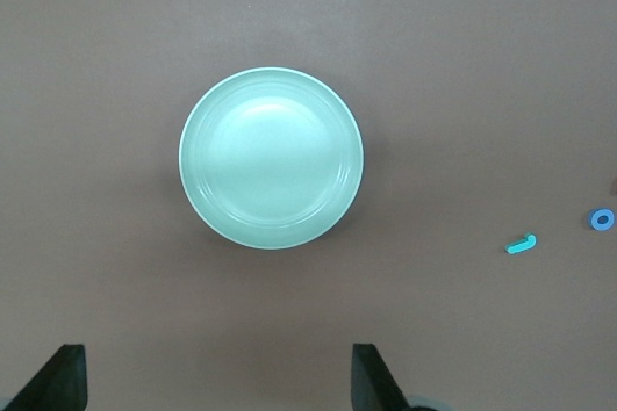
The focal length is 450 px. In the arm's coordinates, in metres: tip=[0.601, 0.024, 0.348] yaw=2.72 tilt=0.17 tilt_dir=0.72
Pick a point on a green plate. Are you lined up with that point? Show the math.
Green plate: at (272, 159)
Going straight down, the gripper lands at: (260, 165)
Gap right in the image ≈ 0.014 m
Gap up in the image ≈ 0.006 m
Image right, in the arm's axes = (cos(yaw), sin(yaw)) = (cos(2.72), sin(2.72)) = (-0.912, 0.409)
Image up, in the arm's axes = (-sin(yaw), cos(yaw)) = (-0.409, -0.912)
Move = gap right * image right + gap up * image up = 0.014 * (-0.912, 0.409) + 0.006 * (-0.409, -0.912) = (-0.015, 0.000) m
Target = tip + move = (0.601, 0.024) + (-0.015, 0.000) = (0.586, 0.024) m
Length of the move = sqrt((-0.015)^2 + 0.000^2) = 0.015 m
Lined up (within 0.02 m)? 0.015 < 0.02, so yes
